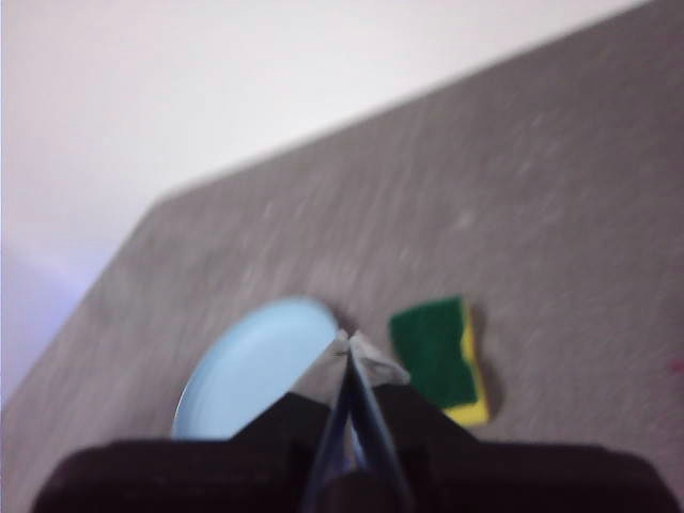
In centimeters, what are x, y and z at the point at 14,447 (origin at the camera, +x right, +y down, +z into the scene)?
(-48.7, 27.9, 69.6)

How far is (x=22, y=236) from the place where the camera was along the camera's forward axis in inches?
44.24

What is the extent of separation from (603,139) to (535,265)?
162 mm

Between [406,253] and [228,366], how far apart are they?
23.7cm

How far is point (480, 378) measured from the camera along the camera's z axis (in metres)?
0.379

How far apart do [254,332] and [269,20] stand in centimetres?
48.9

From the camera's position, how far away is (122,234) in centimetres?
116.7

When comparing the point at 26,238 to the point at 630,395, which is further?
the point at 26,238

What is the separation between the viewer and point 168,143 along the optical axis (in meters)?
0.975

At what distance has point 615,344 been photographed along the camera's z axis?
341 mm

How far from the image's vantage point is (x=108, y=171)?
106.4 centimetres

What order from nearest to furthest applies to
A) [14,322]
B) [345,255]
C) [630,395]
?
[630,395]
[345,255]
[14,322]

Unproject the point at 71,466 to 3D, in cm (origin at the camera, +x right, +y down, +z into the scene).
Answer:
(-3.1, 2.4, 5.4)

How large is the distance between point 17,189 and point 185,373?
0.840m

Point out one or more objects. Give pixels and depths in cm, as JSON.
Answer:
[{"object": "plate", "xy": [251, 369], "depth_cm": 52.3}, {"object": "sponge", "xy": [438, 354], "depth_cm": 37.4}]

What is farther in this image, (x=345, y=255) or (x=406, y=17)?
(x=406, y=17)

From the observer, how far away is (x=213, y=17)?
0.757 m

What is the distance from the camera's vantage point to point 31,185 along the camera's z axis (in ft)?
3.669
